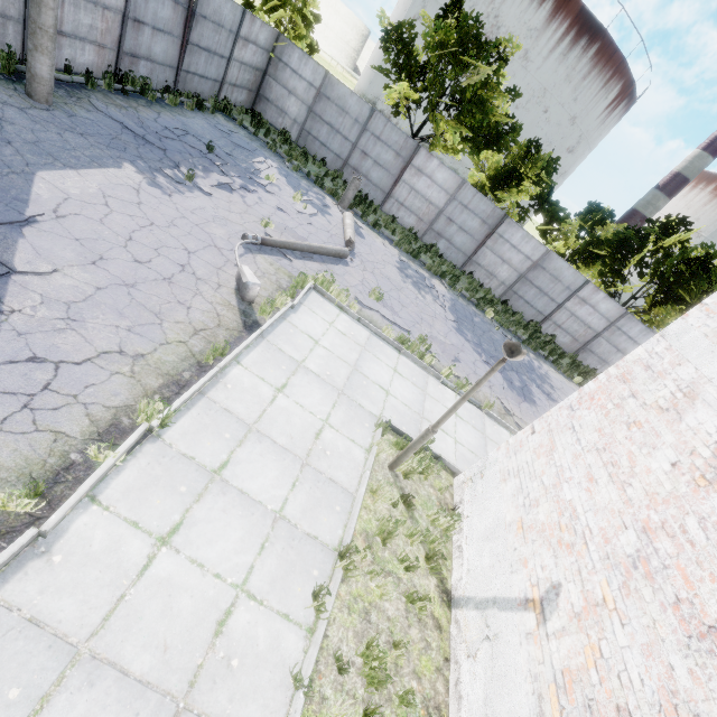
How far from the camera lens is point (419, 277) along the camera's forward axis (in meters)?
15.8

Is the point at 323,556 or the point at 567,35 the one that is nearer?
the point at 323,556

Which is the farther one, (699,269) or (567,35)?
(567,35)

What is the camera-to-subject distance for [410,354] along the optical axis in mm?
10023

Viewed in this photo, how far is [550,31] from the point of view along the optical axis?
59.6m

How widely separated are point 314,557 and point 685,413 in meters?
4.85

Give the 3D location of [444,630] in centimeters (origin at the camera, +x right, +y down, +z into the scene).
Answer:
(122, 386, 509)

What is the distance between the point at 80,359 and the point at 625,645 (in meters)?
6.94

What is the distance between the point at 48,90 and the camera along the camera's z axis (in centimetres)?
850

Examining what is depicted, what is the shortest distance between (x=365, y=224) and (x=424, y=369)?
946 cm

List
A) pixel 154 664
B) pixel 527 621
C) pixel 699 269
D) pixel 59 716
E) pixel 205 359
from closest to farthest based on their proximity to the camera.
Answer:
pixel 59 716
pixel 154 664
pixel 527 621
pixel 205 359
pixel 699 269

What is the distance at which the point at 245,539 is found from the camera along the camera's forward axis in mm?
4457

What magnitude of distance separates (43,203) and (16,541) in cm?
603

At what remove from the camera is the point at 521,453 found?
6.20m

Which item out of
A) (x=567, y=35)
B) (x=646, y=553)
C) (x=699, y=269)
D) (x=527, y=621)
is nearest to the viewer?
(x=646, y=553)

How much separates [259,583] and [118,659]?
1412mm

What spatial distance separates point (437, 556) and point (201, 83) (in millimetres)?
19276

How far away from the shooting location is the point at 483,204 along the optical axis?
19.0 m

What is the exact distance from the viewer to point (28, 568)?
326cm

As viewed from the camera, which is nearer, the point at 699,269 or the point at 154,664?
the point at 154,664

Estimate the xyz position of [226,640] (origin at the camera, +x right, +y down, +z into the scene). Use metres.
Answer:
(-1.36, 2.90, 3.69)

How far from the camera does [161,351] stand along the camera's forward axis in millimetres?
5672

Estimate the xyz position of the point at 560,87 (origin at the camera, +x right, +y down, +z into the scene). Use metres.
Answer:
(36.10, -48.30, 64.00)
